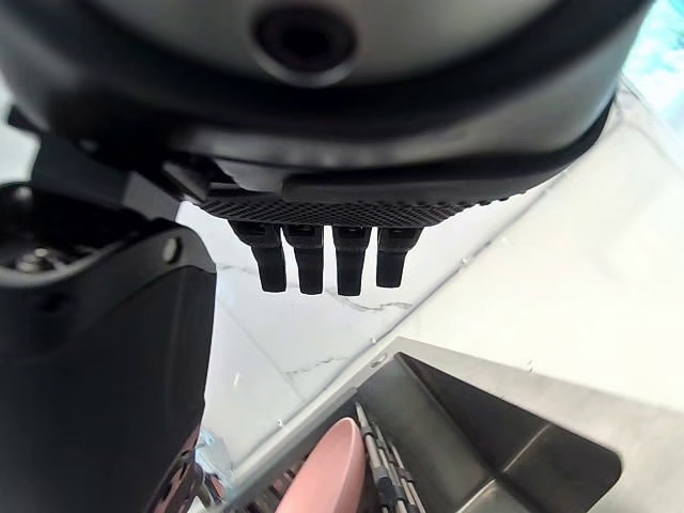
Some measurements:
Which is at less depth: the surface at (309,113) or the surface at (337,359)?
surface at (309,113)

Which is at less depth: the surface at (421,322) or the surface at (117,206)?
surface at (117,206)

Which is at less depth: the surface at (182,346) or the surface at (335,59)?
surface at (335,59)

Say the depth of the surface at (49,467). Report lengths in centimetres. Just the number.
4.9

